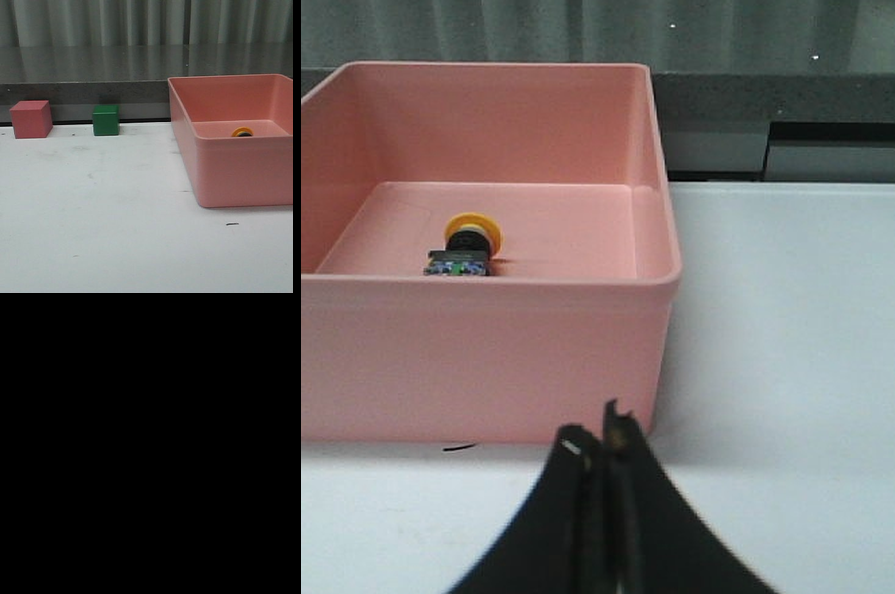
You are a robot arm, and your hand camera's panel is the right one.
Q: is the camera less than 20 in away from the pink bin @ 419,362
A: yes
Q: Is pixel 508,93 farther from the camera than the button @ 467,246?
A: yes
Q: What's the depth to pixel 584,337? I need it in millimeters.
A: 279 mm
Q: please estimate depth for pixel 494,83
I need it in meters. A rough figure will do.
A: 0.52 m
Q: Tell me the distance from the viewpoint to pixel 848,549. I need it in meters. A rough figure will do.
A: 0.28 m
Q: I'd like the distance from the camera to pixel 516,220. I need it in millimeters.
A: 517 mm
